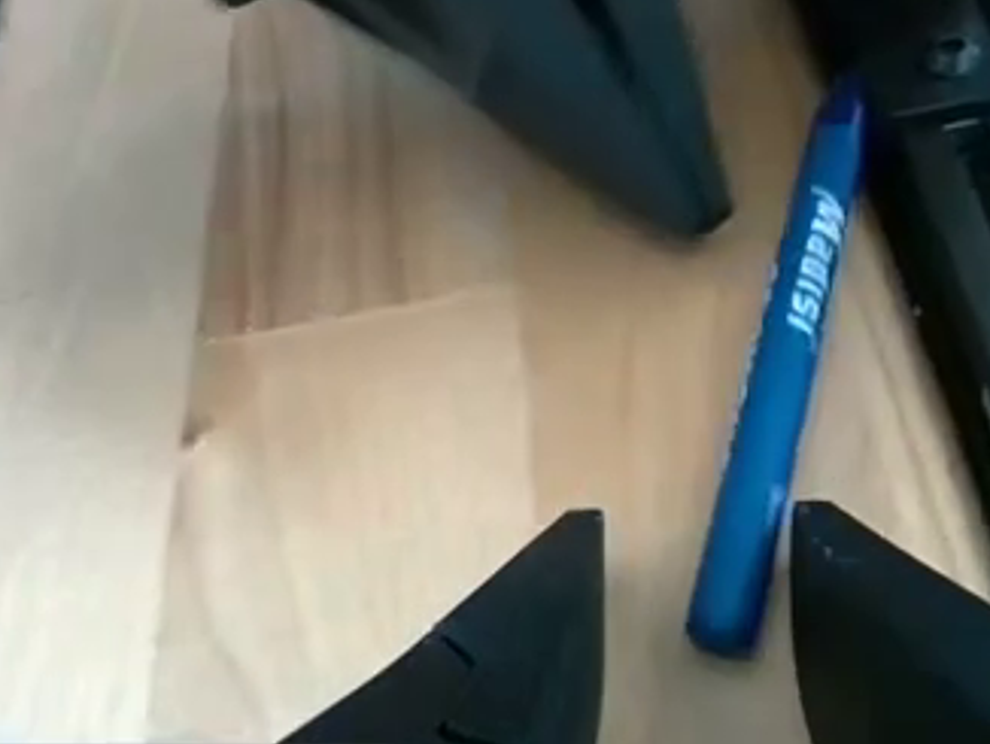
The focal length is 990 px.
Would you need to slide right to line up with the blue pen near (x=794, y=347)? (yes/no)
Yes
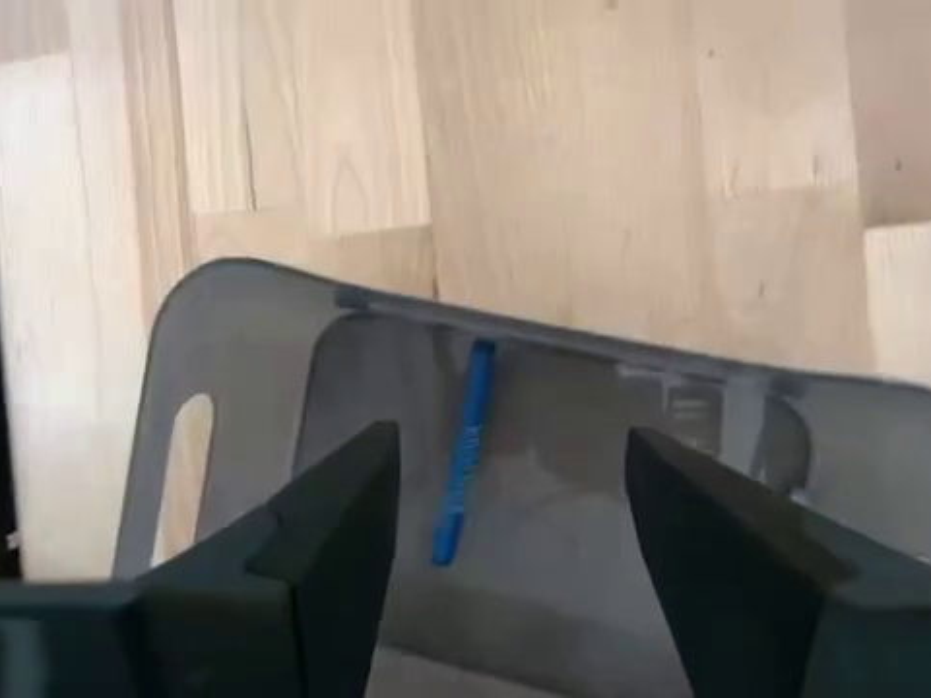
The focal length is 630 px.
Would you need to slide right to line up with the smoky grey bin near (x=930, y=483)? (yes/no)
Yes
